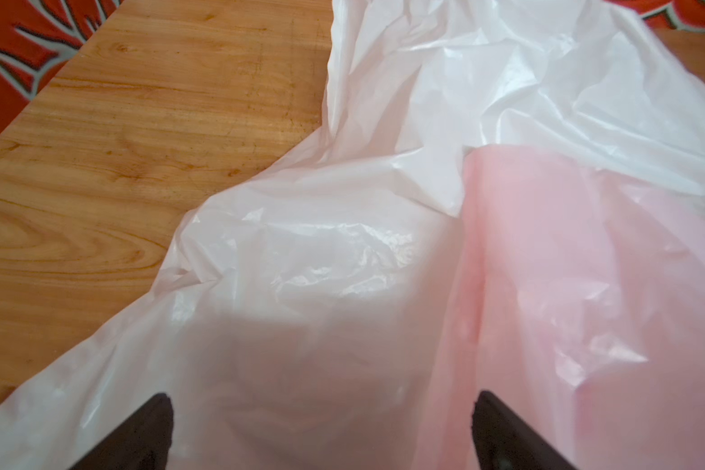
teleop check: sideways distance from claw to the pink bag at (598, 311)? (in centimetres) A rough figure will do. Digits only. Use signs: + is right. +9
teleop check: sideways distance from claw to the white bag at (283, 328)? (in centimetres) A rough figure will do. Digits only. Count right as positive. -2
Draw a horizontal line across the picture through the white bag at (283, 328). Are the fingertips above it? no
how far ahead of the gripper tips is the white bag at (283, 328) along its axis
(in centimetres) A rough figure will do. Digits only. 5
